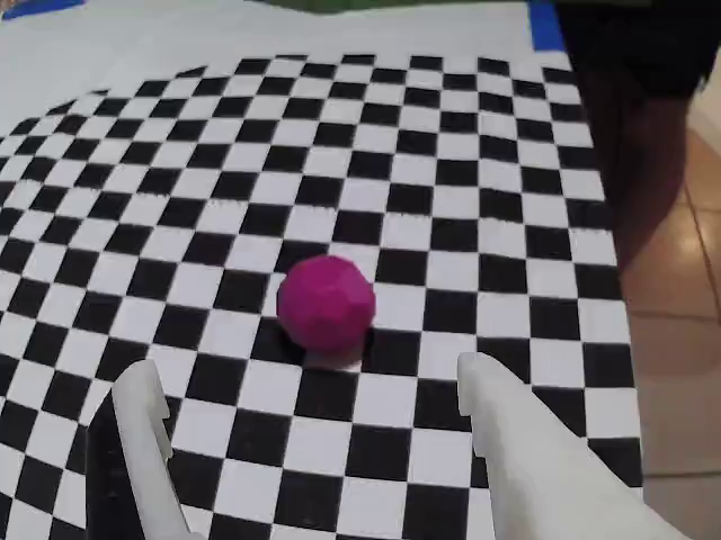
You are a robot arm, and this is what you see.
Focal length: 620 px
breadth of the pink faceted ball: 1.3 in
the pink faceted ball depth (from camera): 7.7 in
